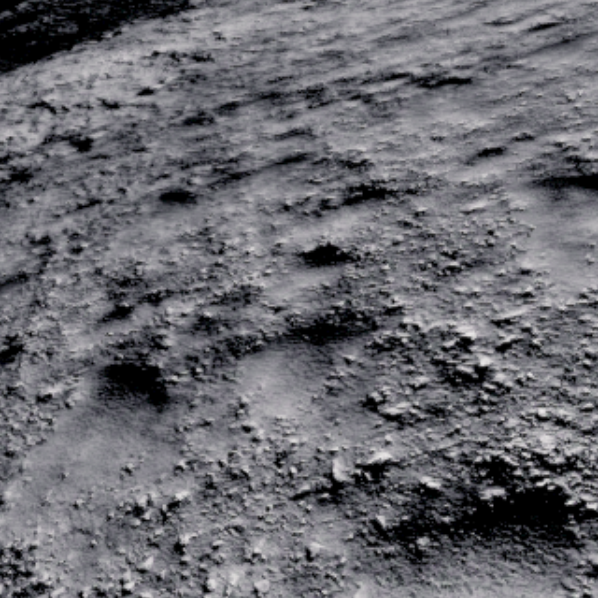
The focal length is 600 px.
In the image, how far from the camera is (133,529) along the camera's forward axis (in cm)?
387

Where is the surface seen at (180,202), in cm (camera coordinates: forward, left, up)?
(859, 155, 134)

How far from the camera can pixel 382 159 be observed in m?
6.88

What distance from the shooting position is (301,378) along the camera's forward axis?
4.30 m

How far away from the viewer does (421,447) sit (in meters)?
3.31

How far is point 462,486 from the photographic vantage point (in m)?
2.98

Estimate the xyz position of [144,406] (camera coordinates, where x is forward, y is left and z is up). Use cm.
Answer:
(491, 113, -82)

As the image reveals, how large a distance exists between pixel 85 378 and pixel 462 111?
16.7ft

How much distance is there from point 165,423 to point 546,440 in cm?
277

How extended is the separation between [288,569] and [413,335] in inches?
67.6

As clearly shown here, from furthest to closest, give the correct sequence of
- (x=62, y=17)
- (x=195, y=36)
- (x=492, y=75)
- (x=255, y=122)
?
(x=62, y=17), (x=195, y=36), (x=255, y=122), (x=492, y=75)

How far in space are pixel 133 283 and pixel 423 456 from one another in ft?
15.0

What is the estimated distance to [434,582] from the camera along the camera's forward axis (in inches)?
105

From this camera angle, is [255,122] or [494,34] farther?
[255,122]

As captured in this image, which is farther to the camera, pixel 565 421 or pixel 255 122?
pixel 255 122

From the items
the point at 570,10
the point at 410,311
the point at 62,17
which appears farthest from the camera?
the point at 62,17

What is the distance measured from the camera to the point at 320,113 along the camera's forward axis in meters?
9.42

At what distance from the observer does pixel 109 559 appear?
3.77 m

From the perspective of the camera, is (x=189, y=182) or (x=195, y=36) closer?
(x=189, y=182)

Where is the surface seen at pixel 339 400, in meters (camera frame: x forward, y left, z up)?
(3.93, -0.29, -0.66)

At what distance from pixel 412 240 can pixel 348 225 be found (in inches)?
36.3

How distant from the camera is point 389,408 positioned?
144 inches

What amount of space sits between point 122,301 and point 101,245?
2.05 m
